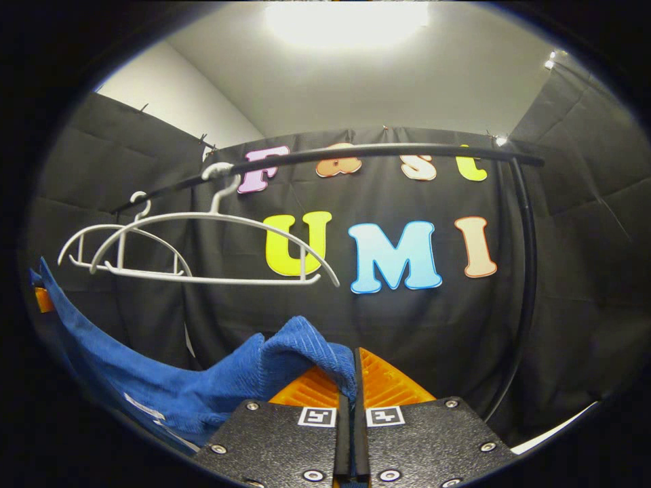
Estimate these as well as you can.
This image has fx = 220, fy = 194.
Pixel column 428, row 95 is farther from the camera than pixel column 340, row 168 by 0.638 m.
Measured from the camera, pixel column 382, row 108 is 1.980 m away.
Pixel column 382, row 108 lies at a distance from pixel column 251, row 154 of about 1.806 m.
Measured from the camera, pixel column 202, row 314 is 0.855 m away.
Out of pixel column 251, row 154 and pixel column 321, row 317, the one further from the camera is pixel column 251, row 154.
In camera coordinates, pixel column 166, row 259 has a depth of 0.905 m.
